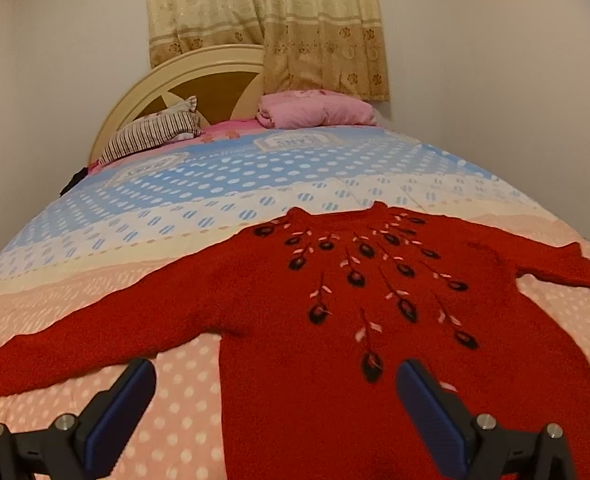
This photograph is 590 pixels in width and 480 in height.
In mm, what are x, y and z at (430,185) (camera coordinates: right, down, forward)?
(302, -129, 586)

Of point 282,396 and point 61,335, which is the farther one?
point 61,335

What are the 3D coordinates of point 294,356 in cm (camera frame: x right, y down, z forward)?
(0.0, 9.6, 22.5)

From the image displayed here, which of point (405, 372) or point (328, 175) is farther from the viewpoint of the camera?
point (328, 175)

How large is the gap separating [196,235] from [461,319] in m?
0.394

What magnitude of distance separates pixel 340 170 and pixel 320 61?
4.308ft

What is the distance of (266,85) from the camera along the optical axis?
5.257 ft

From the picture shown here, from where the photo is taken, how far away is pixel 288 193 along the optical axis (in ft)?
1.826

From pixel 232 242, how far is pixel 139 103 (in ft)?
5.537

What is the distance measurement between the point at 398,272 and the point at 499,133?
5.461 ft

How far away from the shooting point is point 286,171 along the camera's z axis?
2.311ft

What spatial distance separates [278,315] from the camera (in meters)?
0.266

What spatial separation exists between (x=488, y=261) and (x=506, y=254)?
0.175 feet

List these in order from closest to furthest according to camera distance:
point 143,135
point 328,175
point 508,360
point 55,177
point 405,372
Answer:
point 405,372 → point 508,360 → point 328,175 → point 143,135 → point 55,177

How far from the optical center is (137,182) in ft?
2.670

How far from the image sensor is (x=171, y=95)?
5.066 feet

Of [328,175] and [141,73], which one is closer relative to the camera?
[328,175]

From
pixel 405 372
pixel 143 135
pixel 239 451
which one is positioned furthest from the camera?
pixel 143 135

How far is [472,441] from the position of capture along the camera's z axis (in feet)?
0.172

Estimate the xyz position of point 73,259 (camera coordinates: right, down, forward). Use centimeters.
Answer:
(-41.1, 2.2, 42.2)

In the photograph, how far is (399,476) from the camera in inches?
5.19

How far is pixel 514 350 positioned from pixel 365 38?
1.999m

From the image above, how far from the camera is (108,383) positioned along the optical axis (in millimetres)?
208
